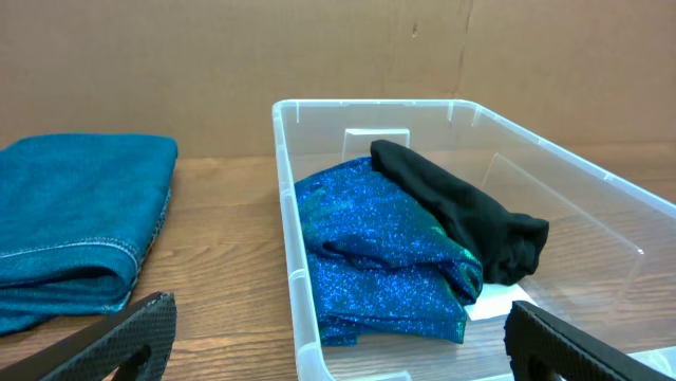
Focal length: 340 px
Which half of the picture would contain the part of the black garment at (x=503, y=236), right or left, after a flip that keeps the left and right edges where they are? right
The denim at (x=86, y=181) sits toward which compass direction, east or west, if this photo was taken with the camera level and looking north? west
